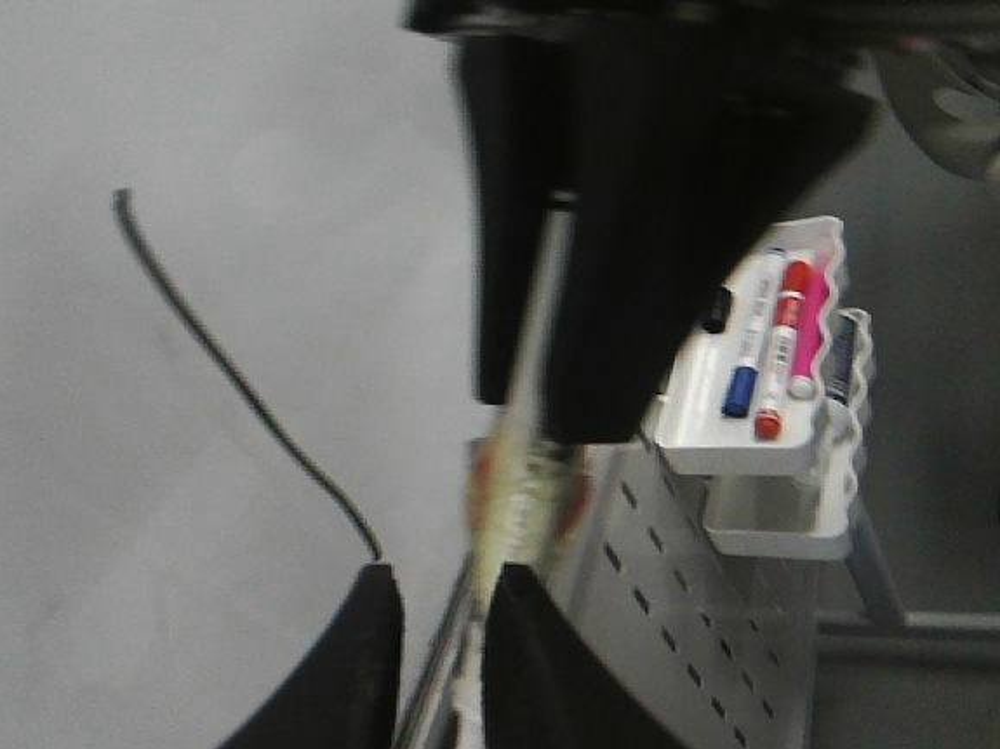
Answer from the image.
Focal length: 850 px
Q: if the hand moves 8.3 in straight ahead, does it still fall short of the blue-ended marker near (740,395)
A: Yes
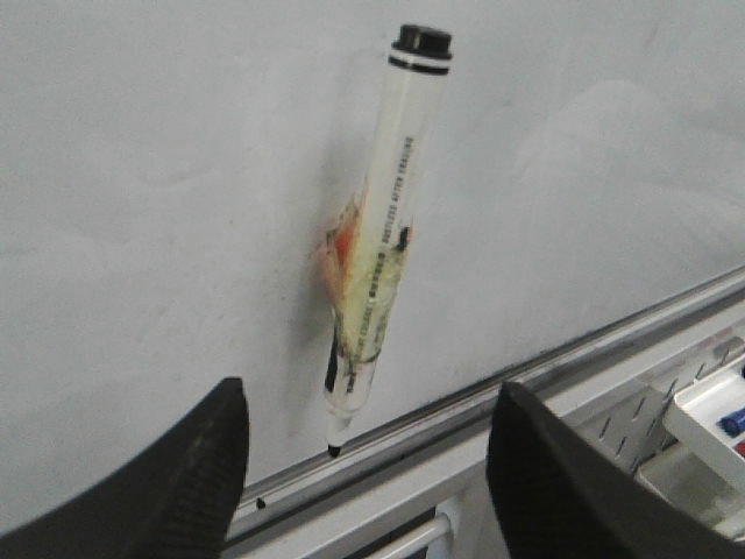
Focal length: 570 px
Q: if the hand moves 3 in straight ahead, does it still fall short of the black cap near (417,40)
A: No
